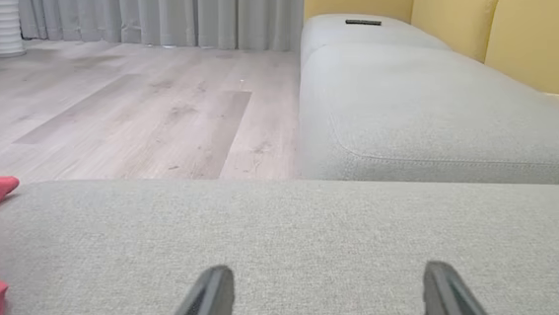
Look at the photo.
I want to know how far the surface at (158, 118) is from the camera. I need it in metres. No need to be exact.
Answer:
2.10 metres or so.
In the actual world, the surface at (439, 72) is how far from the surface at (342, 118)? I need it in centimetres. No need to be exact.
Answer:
About 42 centimetres, straight-line.
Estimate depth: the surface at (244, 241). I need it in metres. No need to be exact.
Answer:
It's roughly 0.38 metres from the lens.
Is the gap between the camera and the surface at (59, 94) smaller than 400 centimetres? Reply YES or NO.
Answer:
YES
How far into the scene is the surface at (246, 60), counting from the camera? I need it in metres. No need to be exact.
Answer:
Close to 3.51 metres.
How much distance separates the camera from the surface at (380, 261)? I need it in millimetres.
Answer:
Depth: 346 millimetres.
